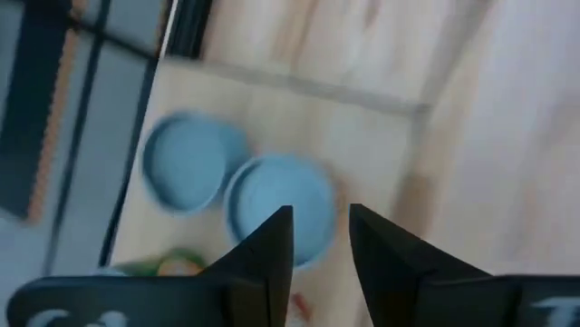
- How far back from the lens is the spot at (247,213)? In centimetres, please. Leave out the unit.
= 17.9
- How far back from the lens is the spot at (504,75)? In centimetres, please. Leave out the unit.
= 19.6
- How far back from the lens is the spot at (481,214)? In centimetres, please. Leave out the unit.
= 19.8
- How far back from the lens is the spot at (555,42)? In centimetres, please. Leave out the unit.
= 18.7
